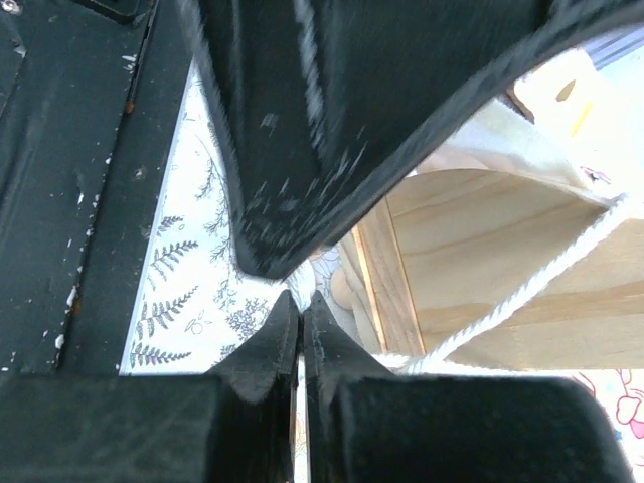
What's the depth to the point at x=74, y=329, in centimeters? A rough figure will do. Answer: 24 centimeters
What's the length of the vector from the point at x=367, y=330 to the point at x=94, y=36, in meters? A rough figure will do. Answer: 0.26 meters
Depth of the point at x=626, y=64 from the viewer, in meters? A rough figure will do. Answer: 0.77 meters
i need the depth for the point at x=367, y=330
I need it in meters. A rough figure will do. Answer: 0.24 meters
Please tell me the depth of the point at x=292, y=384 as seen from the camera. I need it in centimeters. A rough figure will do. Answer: 7 centimeters
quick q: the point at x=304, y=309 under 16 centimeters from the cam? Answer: yes
